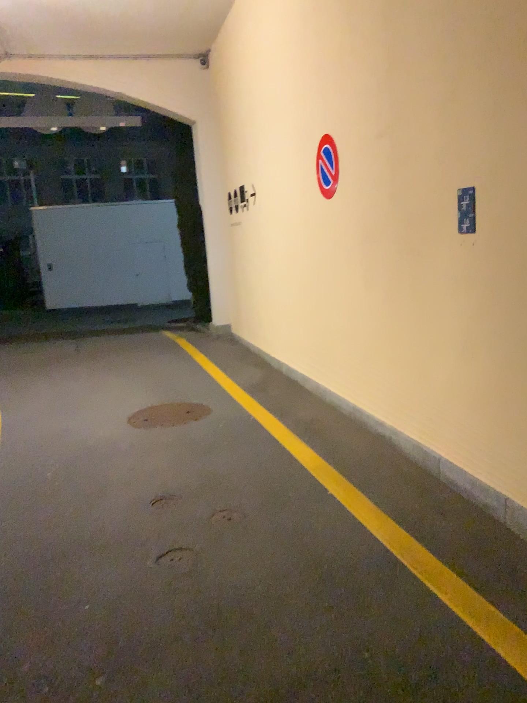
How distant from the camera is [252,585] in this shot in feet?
8.40

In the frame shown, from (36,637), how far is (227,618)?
771 millimetres

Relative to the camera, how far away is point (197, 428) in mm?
4742

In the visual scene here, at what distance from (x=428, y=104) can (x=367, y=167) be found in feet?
2.86

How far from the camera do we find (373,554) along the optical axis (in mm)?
2721

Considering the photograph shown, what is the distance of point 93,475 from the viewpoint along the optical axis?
157 inches

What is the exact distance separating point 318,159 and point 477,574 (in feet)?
11.5

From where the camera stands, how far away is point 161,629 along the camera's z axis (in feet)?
7.63

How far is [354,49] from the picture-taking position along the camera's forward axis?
400 cm

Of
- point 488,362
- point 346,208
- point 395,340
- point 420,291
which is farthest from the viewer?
point 346,208

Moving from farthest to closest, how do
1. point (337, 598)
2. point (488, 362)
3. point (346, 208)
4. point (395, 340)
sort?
point (346, 208) → point (395, 340) → point (488, 362) → point (337, 598)

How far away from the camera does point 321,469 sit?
3.74 m

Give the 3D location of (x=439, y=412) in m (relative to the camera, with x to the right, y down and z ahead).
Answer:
(1.07, 0.41, 3.52)

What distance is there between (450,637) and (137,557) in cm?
150

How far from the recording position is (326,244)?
16.4ft

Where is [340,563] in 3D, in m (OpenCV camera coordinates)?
(0.36, 1.00, 2.67)

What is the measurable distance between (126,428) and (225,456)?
1189 mm

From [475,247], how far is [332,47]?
2.30 meters

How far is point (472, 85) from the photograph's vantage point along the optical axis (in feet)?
9.12

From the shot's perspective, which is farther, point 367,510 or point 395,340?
point 395,340

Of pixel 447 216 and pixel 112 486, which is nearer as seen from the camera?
pixel 447 216

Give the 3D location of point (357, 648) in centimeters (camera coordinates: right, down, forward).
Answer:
(35, 111, 214)

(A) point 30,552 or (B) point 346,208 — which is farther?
(B) point 346,208
